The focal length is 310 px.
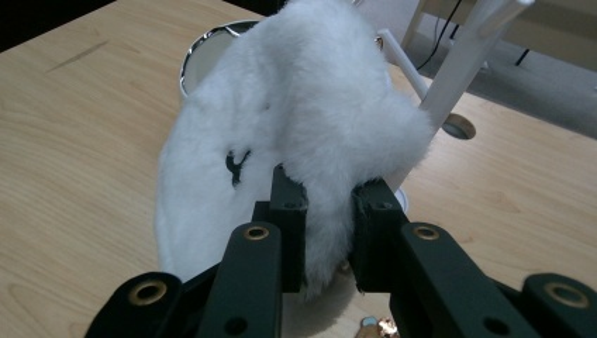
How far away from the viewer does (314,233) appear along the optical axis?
0.289 ft

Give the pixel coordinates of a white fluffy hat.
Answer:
(296, 127)

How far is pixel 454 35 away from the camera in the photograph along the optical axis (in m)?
1.966

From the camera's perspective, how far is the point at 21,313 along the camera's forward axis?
0.713ft

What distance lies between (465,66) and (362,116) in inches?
4.27

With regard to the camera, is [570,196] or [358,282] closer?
[358,282]

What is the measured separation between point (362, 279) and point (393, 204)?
2.2 cm

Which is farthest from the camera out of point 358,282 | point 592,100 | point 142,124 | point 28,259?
point 592,100

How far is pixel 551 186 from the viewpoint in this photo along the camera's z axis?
14.05 inches

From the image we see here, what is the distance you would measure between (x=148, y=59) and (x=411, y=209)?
38.1 centimetres

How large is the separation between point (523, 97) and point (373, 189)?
2.013m

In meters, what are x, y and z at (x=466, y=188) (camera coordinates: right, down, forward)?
(0.188, 0.022, 0.339)

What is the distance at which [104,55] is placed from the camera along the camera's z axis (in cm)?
40.3

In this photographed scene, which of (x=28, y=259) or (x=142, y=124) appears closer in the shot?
(x=28, y=259)

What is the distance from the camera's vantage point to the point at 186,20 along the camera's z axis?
47.9cm

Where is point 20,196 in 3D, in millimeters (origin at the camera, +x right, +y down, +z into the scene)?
(-246, 25, 270)

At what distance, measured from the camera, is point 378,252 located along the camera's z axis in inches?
3.14

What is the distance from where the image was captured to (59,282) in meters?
0.232
